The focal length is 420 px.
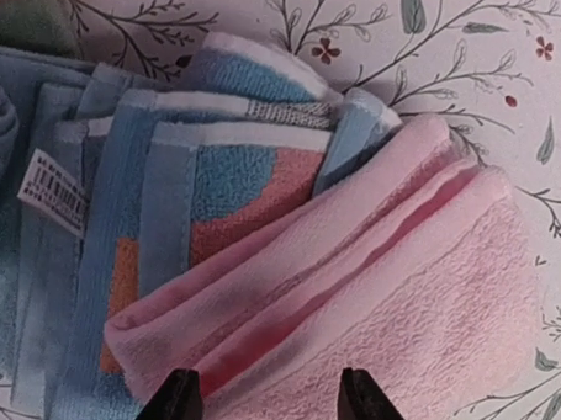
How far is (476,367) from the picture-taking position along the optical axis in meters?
0.139

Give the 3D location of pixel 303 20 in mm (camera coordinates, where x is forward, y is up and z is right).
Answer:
(176, 85, 11)

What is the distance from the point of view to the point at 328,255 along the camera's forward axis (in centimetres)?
12.7

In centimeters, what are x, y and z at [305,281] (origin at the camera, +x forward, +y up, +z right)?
(12.4, -2.1, 0.7)

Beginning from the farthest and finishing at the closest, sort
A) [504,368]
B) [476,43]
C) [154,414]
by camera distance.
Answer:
1. [476,43]
2. [504,368]
3. [154,414]

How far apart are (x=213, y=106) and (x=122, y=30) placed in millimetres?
85

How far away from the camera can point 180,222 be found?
0.409 feet

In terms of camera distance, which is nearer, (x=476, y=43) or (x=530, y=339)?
(x=530, y=339)

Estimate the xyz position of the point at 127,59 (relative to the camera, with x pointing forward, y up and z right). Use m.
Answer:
(0.170, 0.066, -0.068)

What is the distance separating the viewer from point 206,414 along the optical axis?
0.111 metres

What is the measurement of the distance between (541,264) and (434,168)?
0.116 m

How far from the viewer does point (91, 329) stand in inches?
5.06

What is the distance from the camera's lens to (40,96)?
0.429ft

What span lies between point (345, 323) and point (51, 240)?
0.351ft

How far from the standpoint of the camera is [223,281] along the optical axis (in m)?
0.119

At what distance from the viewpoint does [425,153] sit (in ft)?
0.479

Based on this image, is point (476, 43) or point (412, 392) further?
point (476, 43)

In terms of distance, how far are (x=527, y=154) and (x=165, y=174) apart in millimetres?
181

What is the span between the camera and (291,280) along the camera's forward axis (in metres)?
0.123

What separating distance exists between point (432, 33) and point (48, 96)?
0.172m

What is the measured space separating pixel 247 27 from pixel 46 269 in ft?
0.433

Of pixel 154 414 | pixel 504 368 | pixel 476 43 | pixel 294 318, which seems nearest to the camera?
pixel 154 414

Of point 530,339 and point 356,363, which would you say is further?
point 530,339
